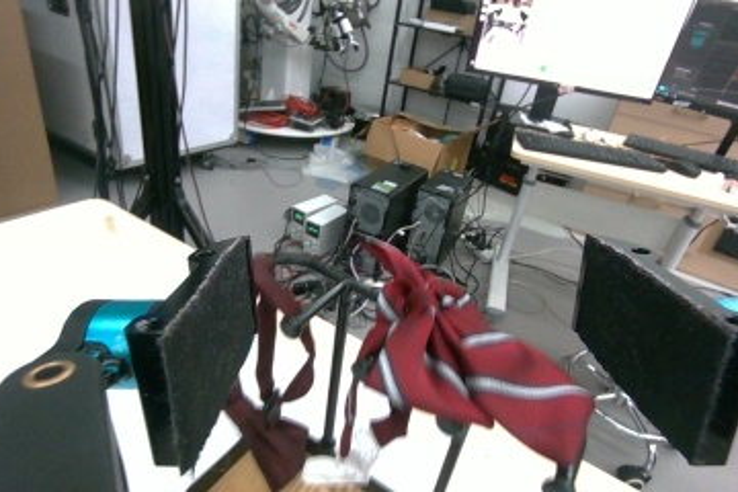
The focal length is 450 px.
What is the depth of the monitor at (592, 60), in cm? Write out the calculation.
True size ≈ 58.9 cm
Opposite edges: (470, 60), (665, 60)
Apparent size = 665 - 470 = 195 px
Depth = focal length * true size / apparent size = 450 * 58.9 / 195 = 135.9 cm
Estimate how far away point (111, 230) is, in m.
0.63
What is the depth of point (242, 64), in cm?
278.4
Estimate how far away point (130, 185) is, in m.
1.88
